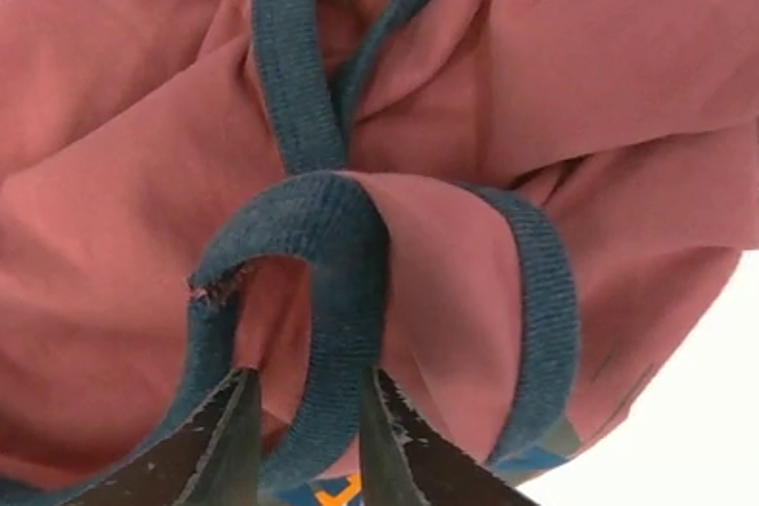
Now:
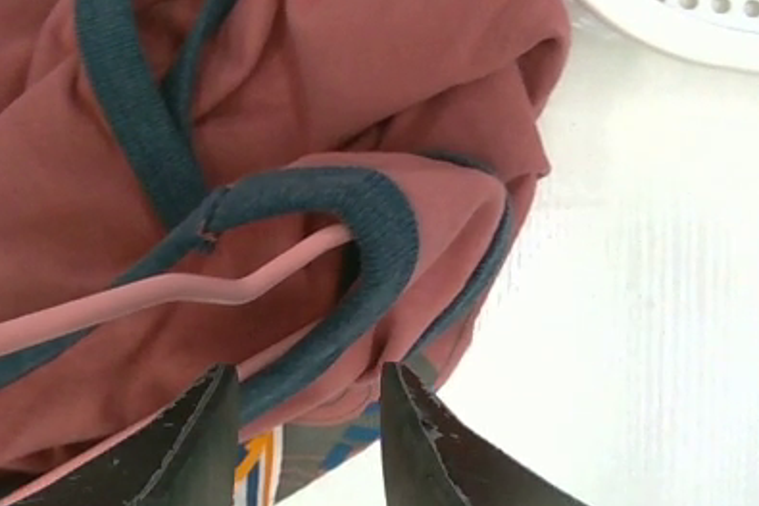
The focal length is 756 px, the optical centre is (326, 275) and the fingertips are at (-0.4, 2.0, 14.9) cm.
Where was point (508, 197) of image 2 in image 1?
[700, 266]
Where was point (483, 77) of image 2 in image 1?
[713, 131]
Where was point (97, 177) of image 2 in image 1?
[246, 166]
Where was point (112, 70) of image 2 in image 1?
[281, 53]
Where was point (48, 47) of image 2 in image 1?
[227, 18]
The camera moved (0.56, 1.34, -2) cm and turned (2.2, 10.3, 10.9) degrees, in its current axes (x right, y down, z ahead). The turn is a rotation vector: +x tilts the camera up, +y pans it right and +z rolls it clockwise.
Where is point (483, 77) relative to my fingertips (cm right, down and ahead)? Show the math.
In image 1: (713, 131)
Lens distortion: small
Corrected for the turn = (713, 131) rotated by (-2.2, -10.3, -10.9) degrees = (525, 116)
Shift in x = 525 - 483 = 42 px
Pixels from centre = 525 - 326 = 199 px
Depth = (focal length * move right - pixels from centre * move ahead) / shift = (756 * 0.56 - 199 * (-2)) / 42 = (423.36 - (-398)) / 42 = 821.36 / 42 = 19.6 cm
Right of the camera = (x - centre x) * depth / focal length = (483 - 326) * 19.6 / 756 = 4.1 cm
Down from the camera = (y - centre y) * depth / focal length = (77 - 275) * 19.6 / 756 = -5.1 cm
Offset = (right, down, depth) - fingertips = (4.1, -5.1, 19.6) - (-0.4, 2.0, 14.9) = (4.5, -7.1, 4.7) cm
Between the fingers? no
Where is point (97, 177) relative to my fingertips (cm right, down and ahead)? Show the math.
In image 1: (246, 166)
Lens distortion: small
Corrected for the turn = (246, 166) rotated by (-2.2, -10.3, -10.9) degrees = (88, 223)
Shift in y = 223 - 177 = 46 px
Pixels from centre = 223 - 275 = -52 px
Depth = (focal length * move down - pixels from centre * move ahead) / shift = (756 * 1.34 - (-52) * (-2)) / 46 = (1013.04 - 104) / 46 = 909.04 / 46 = 19.8 cm
Right of the camera = (x - centre x) * depth / focal length = (97 - 326) * 19.8 / 756 = -6.0 cm
Down from the camera = (y - centre y) * depth / focal length = (177 - 275) * 19.8 / 756 = -2.6 cm
Offset = (right, down, depth) - fingertips = (-6.0, -2.6, 19.8) - (-0.4, 2.0, 14.9) = (-5.6, -4.6, 4.9) cm
Between the fingers? no
